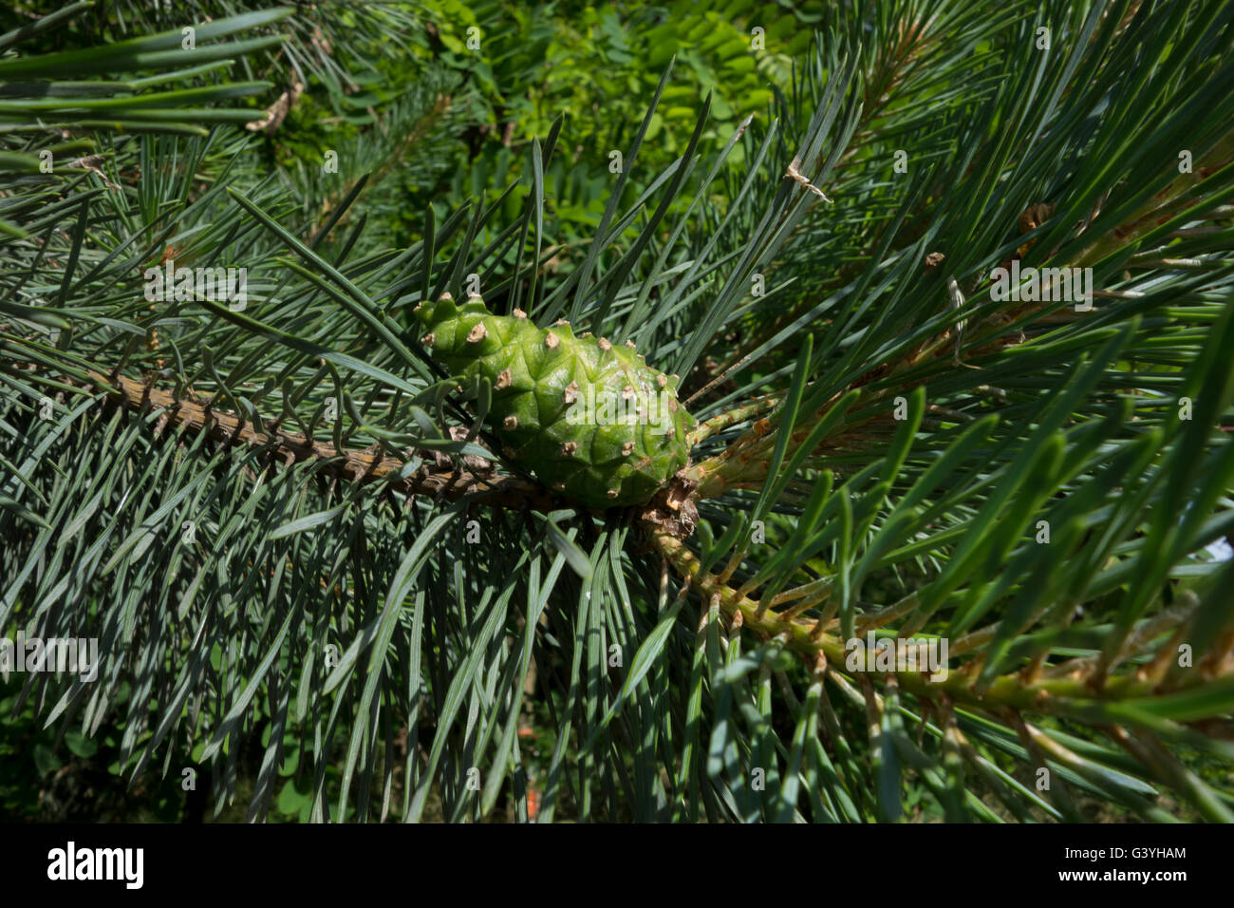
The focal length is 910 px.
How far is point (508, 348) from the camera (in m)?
0.133
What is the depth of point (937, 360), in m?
0.133
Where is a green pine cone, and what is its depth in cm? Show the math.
Location: (567, 402)
Opposite edges: (419, 305), (675, 471)
Apparent size = √((675 − 419)² + (471 − 305)²) = 305 px
Actual size ≈ 4.5 cm
Depth = focal length × actual size ÷ apparent size = 910 × 4.5 ÷ 305 = 13.4 cm
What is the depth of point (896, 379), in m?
0.136
